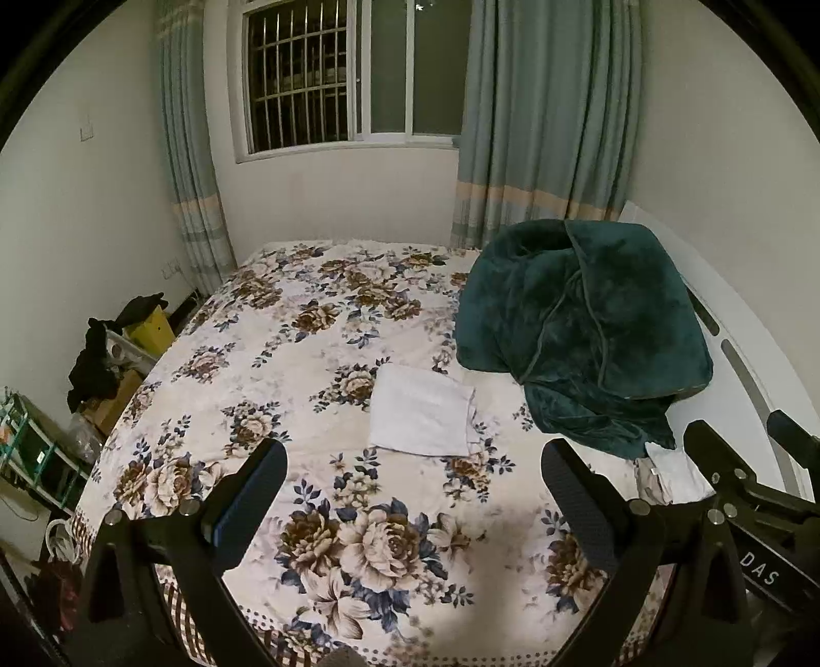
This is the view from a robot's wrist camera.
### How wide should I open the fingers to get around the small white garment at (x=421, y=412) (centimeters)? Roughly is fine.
26 cm

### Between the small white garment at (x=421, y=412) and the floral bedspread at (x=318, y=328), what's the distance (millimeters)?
444 mm

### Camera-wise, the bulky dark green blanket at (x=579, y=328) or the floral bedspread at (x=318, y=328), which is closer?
The bulky dark green blanket

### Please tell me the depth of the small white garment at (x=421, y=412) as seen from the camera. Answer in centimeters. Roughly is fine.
78 cm

